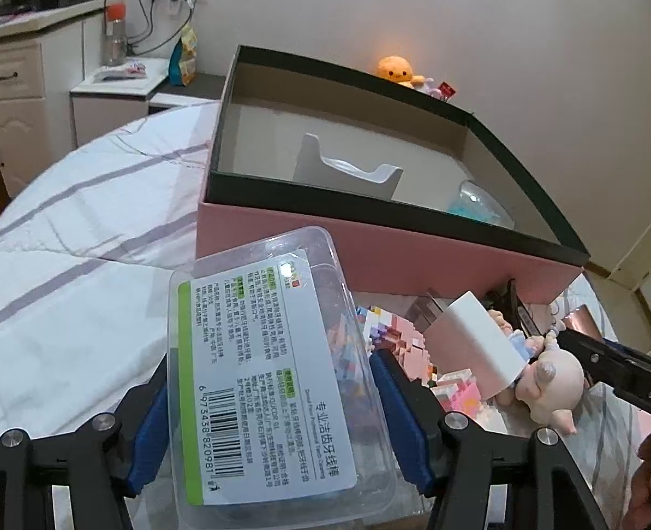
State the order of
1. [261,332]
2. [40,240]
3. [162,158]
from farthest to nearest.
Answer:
1. [162,158]
2. [40,240]
3. [261,332]

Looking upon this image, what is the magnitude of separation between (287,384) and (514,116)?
1.757 metres

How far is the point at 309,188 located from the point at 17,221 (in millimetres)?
166

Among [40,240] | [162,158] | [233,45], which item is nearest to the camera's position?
[40,240]

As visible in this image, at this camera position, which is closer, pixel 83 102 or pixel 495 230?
pixel 495 230

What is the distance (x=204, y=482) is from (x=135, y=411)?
0.026 m

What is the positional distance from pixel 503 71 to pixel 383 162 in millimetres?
1415

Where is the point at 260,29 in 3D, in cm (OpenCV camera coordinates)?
(-21.4, -89.8, 103.6)

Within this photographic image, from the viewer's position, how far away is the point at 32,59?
20.81 inches

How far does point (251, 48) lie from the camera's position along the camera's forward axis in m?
0.265

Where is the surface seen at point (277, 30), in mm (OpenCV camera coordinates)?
(-149, -893, 1051)

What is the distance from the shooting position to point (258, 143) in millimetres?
244

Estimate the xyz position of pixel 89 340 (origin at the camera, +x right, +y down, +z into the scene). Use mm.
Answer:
(-95, 31, 110)

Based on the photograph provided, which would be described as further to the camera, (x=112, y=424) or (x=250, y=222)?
(x=250, y=222)

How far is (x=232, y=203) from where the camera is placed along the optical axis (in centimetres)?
12.7

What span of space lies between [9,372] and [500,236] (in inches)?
9.61

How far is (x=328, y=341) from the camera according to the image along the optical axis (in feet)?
0.278

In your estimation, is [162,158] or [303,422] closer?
[303,422]

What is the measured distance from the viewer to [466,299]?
15.5 cm

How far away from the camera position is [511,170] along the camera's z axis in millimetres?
297

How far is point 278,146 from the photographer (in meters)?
0.250

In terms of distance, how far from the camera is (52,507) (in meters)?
0.045

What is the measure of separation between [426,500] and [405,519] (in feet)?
0.045
